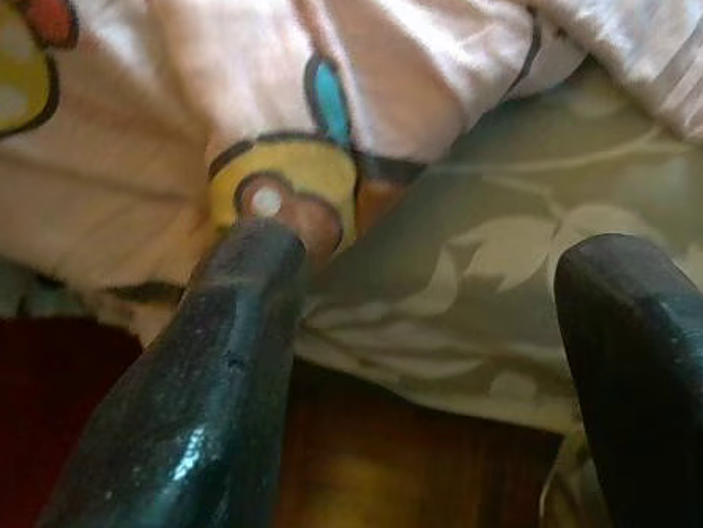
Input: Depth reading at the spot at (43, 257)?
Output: Approximately 262mm.
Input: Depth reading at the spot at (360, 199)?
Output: Approximately 229mm.
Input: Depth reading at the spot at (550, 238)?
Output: Approximately 274mm.
